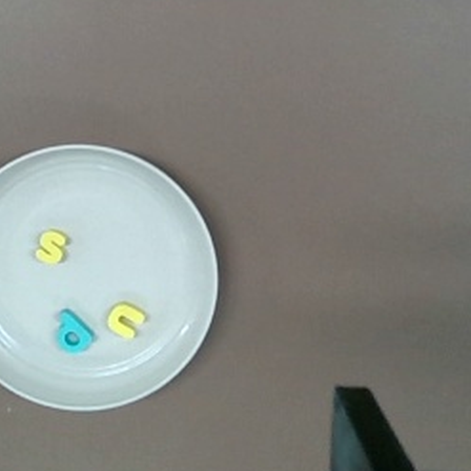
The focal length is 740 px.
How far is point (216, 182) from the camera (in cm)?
54.4
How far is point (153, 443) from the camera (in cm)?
56.8
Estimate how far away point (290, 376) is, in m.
0.558
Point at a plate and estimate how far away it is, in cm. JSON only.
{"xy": [79, 237], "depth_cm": 54.8}
